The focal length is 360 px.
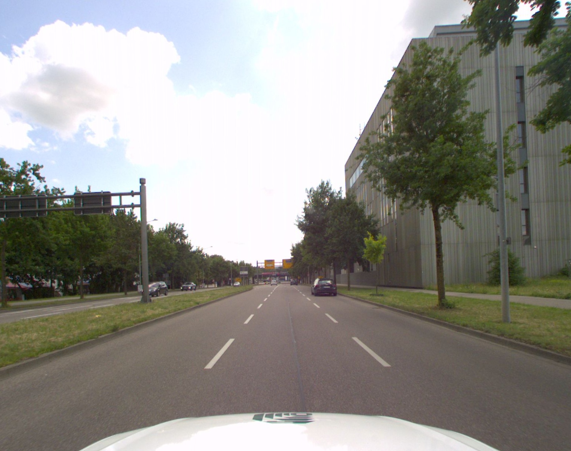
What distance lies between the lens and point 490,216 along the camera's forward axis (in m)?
34.7

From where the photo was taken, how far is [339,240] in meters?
33.5

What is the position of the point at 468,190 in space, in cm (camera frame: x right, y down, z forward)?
(584, -104, 1204)

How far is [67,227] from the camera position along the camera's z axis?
33706 mm

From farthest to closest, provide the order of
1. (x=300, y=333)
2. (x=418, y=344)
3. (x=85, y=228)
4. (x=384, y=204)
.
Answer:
(x=384, y=204), (x=85, y=228), (x=300, y=333), (x=418, y=344)

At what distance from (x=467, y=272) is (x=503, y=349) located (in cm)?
2983

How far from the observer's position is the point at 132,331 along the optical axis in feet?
32.6

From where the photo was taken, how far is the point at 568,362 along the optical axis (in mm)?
5914

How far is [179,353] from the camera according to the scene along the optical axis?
23.1 ft

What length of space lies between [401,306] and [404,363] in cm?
994

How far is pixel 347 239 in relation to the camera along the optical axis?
3306 cm

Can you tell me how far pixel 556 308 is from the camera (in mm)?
12422

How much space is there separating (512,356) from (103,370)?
7121 millimetres

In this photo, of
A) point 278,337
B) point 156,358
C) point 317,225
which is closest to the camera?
point 156,358

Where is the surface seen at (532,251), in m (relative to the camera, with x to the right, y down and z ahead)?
(22.85, 2.45, 34.22)

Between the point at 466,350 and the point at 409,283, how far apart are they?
106 ft

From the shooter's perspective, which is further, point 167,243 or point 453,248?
point 167,243

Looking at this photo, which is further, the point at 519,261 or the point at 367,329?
the point at 519,261

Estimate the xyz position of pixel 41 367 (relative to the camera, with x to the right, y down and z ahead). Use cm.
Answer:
(-418, 240, 587)

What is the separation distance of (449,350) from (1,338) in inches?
378

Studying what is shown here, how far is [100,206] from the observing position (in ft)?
68.2

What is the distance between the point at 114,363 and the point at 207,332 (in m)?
3.72

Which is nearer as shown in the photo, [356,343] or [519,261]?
[356,343]
